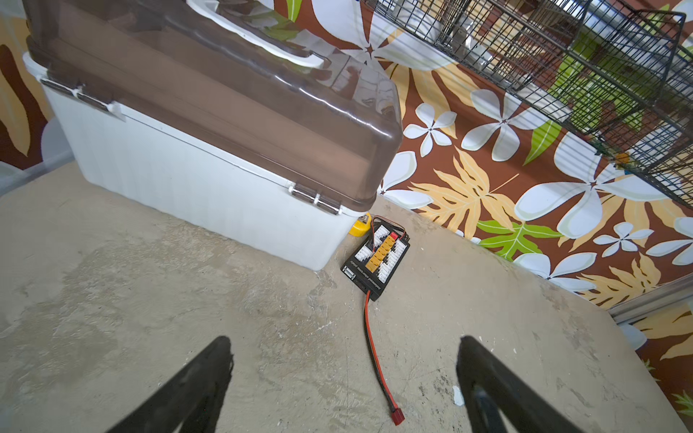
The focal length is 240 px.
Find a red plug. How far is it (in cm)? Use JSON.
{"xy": [398, 417], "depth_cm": 26.2}
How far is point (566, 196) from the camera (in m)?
0.51
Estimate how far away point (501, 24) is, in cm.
36.7
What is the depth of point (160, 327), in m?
0.23
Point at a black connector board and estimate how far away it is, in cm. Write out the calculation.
Pixel: (366, 278)
Opposite edges: (360, 245), (394, 271)
Apparent size = sqrt((394 - 360)^2 + (271 - 245)^2) = 43 px
Actual size: about 6.6 cm
Depth = focal length * actual size / apparent size = 240 * 6.6 / 43 = 36.8 cm
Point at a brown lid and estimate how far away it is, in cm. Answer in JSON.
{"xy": [311, 122], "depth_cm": 20.7}
